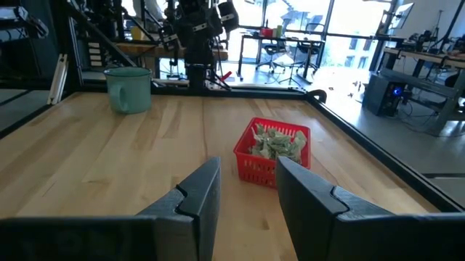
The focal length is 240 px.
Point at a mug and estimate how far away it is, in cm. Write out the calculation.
Pixel: (129, 88)
Edges: (107, 90), (150, 90)
Apparent size = 150 − 107 = 43 px
Real size ≈ 9.7 cm
Depth = focal length × real size / apparent size = 240 × 9.7 / 43 = 54.1 cm
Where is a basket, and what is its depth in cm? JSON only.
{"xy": [256, 169], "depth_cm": 35.7}
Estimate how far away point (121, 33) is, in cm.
189.0
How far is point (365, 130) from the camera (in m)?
2.709
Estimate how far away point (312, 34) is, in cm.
410.3
